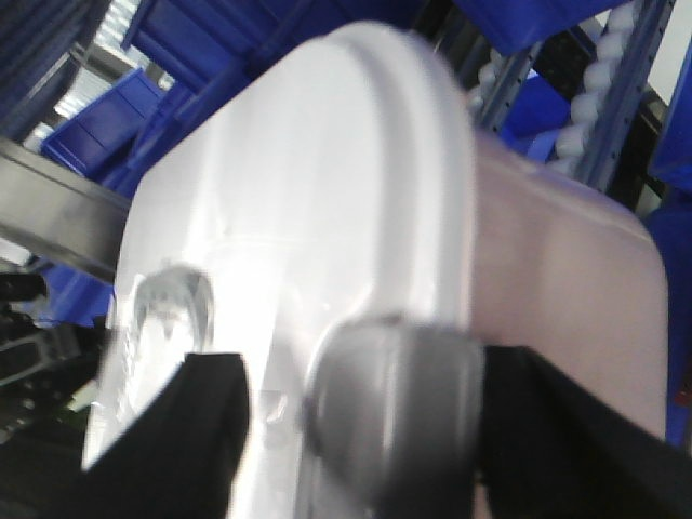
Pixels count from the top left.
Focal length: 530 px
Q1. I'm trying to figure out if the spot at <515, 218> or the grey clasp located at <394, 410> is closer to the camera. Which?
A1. the grey clasp located at <394, 410>

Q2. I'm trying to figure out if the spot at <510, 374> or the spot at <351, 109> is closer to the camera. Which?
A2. the spot at <510, 374>

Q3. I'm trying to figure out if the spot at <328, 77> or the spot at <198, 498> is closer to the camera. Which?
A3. the spot at <198, 498>

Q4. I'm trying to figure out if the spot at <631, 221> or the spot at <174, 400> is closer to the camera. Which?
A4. the spot at <174, 400>

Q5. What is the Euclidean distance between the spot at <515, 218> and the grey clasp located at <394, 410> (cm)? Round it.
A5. 6 centimeters

